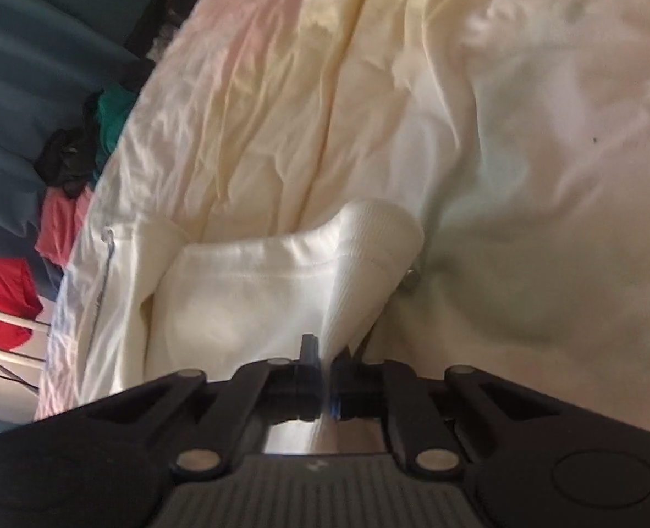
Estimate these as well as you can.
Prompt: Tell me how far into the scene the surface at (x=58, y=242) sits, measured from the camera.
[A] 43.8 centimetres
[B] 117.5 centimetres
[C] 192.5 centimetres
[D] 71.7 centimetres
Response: B

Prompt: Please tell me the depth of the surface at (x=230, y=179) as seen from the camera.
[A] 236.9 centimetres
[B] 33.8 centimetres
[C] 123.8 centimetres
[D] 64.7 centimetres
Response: B

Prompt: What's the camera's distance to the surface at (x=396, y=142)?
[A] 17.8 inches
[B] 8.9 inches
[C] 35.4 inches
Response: B

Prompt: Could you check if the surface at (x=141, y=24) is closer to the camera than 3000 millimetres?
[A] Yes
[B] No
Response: A

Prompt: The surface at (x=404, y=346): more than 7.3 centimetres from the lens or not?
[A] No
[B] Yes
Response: B

